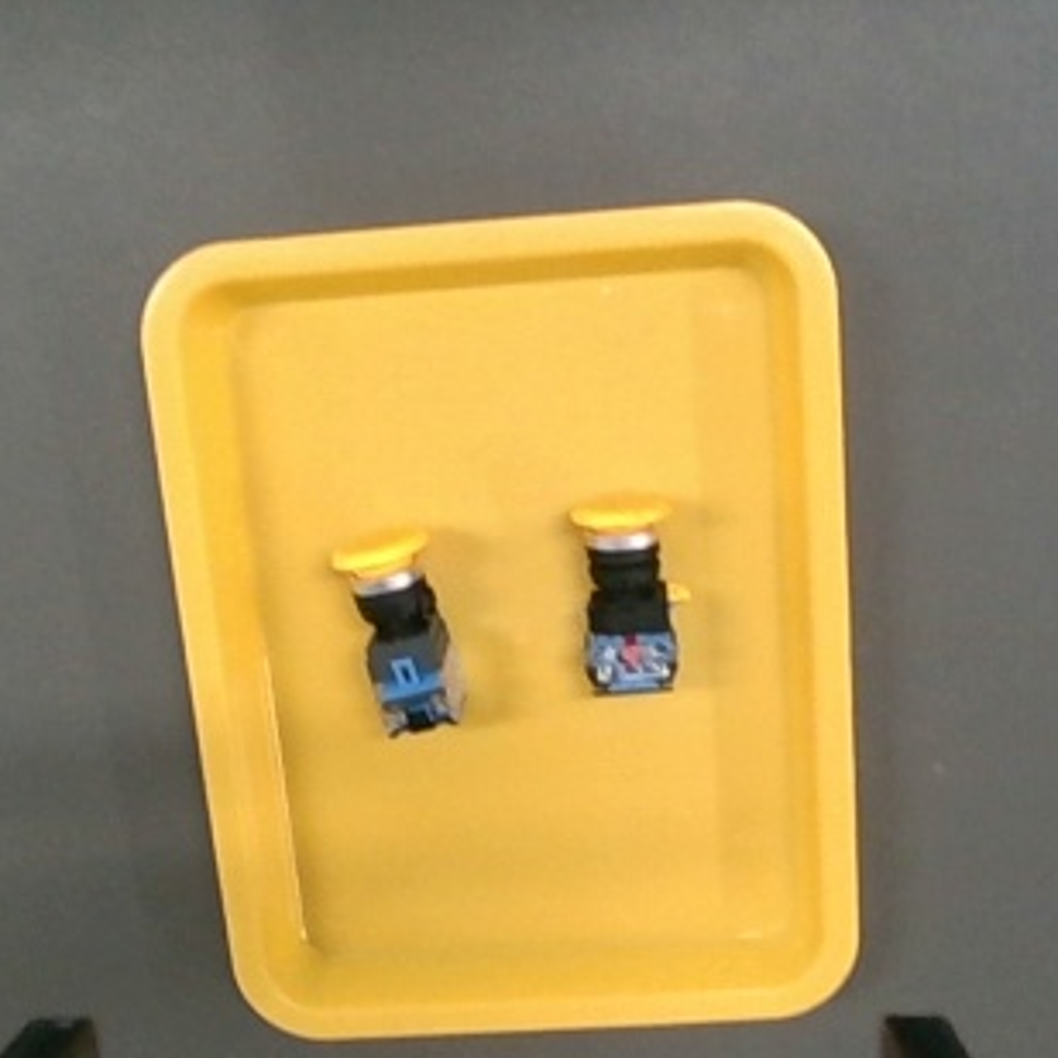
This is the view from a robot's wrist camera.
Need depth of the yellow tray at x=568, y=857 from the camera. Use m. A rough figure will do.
About 0.58 m.
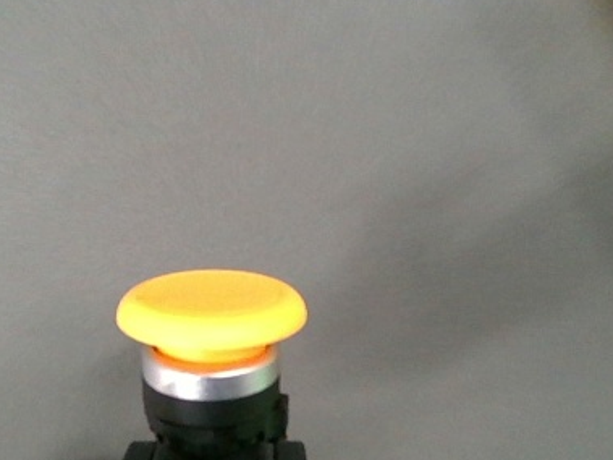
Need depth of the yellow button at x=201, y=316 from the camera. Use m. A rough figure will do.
About 0.12 m.
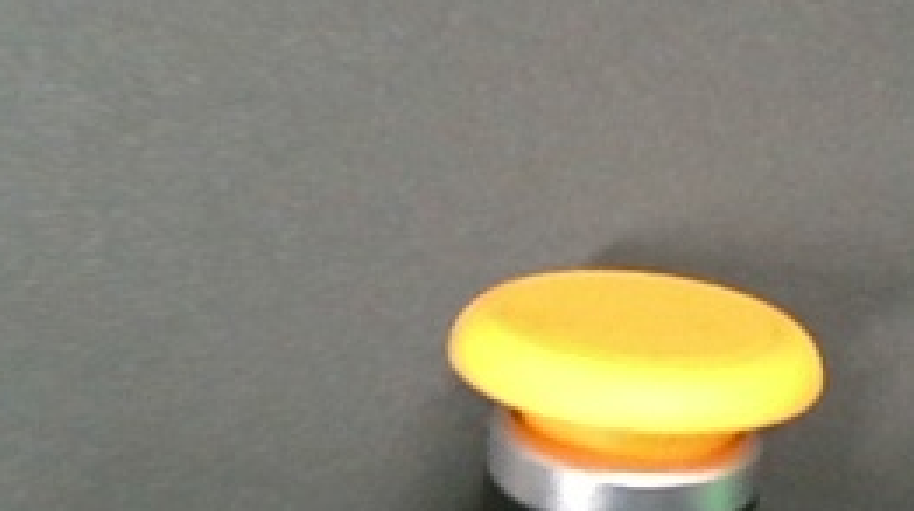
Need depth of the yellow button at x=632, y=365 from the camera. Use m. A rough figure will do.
About 0.14 m.
